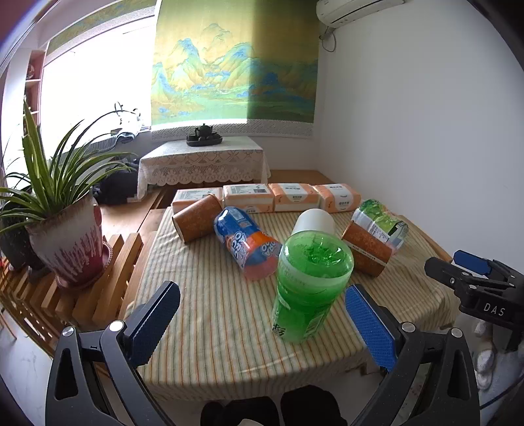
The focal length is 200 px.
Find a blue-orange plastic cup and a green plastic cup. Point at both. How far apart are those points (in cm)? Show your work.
Blue-orange plastic cup: pixel (246, 244), depth ≈ 26.8 cm
Green plastic cup: pixel (311, 285), depth ≈ 14.6 cm
Gap in the image plane ≈ 6.3 cm
Depth gap = 26.8 - 14.6 = 12.2 cm
Straight-line distance = √(gap in the image plane² + depth gap²) = √(6.3² + 12.2²) = 13.7 cm
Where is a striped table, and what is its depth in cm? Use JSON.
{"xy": [210, 315], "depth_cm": 22.9}
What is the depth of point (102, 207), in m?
1.098
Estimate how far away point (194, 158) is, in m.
1.012
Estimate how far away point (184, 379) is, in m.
0.150
